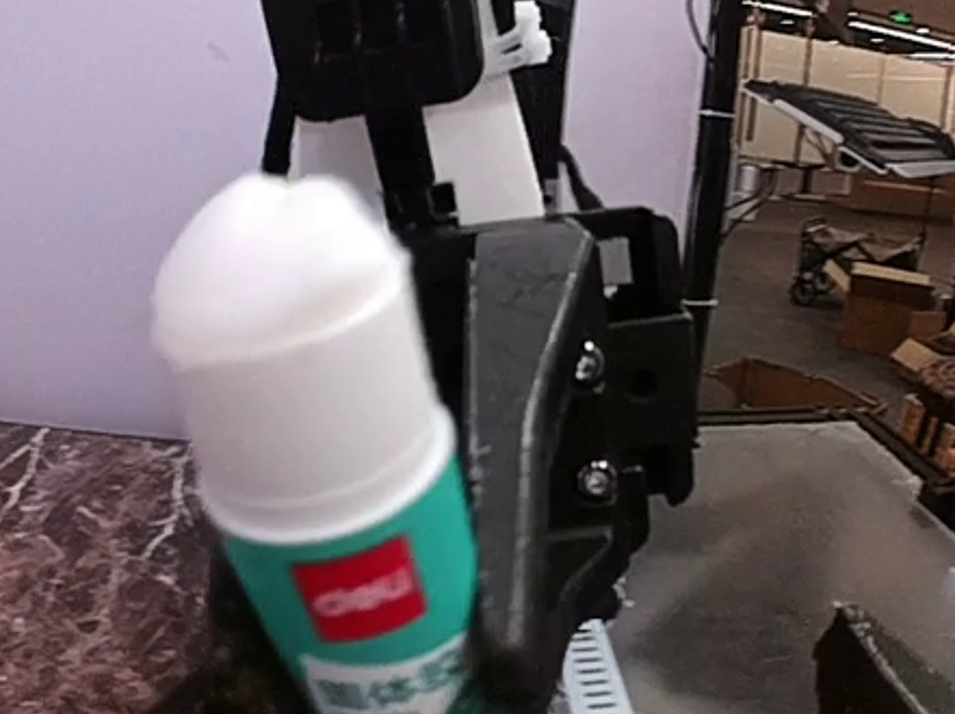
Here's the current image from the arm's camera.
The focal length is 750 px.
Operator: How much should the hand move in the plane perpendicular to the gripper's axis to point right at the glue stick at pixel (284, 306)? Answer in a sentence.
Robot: The move is 2.0 centimetres to the left and 6.4 centimetres up.
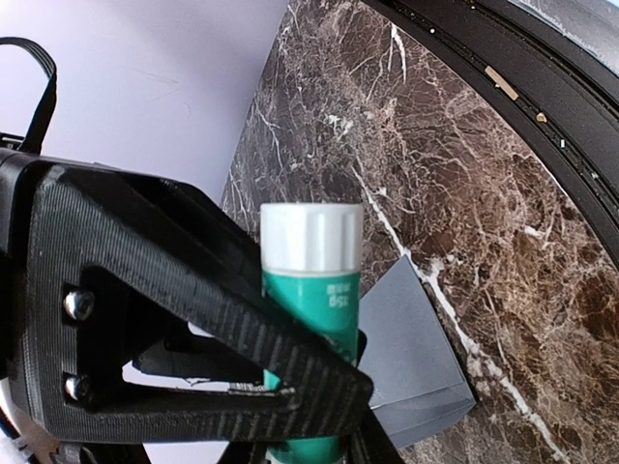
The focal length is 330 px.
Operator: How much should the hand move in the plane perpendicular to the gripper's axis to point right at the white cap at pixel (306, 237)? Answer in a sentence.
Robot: The move is 0.1 centimetres to the left and 5.7 centimetres up.
